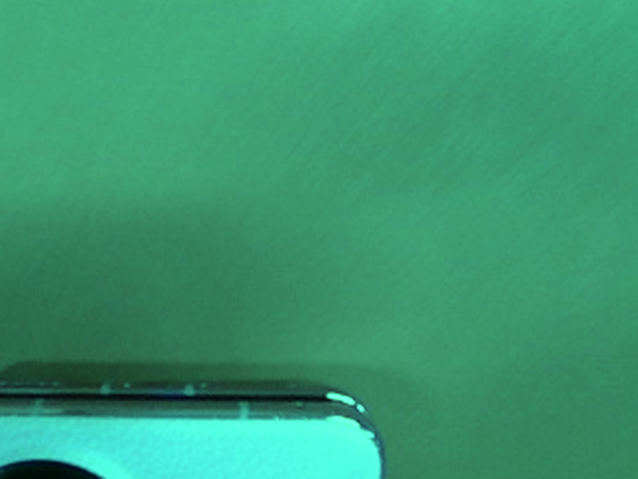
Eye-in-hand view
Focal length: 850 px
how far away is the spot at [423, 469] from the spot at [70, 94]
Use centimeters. 8.9 cm
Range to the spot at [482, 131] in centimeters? Roughly 14.5 cm.
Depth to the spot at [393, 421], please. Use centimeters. About 14.9 cm.
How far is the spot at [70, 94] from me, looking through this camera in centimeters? The depth is 13.7 cm.
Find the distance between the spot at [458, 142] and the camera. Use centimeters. Close to 14.5 cm.
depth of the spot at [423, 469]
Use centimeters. Estimated at 15.1 cm.
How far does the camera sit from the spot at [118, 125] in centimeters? It's roughly 13.9 cm from the lens.
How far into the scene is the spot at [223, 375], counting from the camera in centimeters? The spot at [223, 375] sits about 14.5 cm away.
